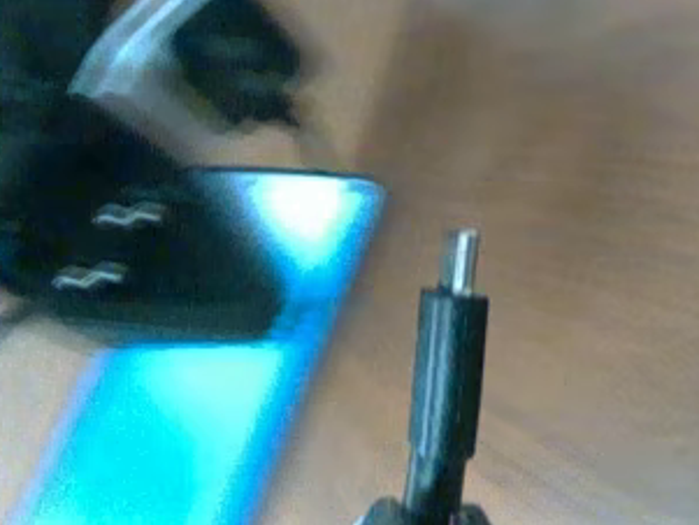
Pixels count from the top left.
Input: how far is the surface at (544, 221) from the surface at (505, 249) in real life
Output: ~4.5 cm
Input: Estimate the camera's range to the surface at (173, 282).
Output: It's about 22.0 cm away.
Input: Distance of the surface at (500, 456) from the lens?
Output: That's 42.1 cm.
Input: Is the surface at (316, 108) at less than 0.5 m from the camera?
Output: no
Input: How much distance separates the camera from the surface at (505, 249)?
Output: Approximately 49.2 cm.
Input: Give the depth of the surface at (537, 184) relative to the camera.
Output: That's 47.7 cm.
